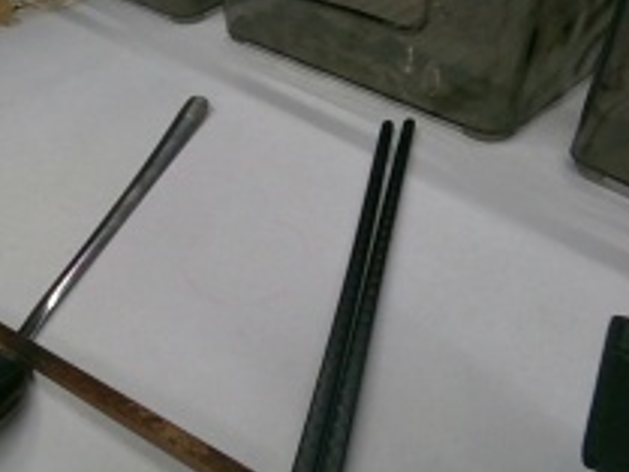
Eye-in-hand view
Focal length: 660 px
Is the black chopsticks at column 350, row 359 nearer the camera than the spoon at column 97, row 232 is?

Yes.

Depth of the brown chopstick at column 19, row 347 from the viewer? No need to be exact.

18 cm.

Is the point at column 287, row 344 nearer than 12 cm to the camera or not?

No.

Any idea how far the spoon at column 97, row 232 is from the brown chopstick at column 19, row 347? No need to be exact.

5 cm.

